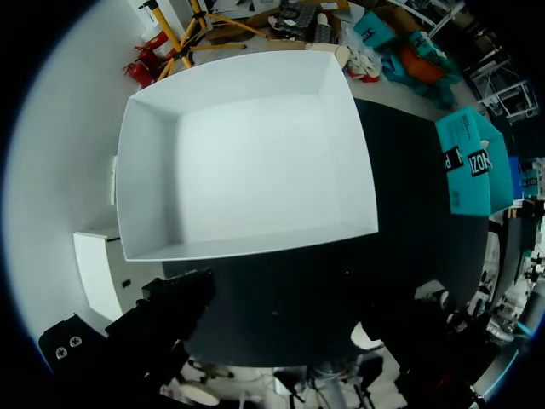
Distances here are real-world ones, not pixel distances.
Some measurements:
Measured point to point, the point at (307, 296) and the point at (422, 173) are 16.4 inches apart.
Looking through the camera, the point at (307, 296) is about 13.7 inches away.
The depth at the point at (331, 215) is 13.5 inches.
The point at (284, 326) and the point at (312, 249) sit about 7.7 inches from each other.
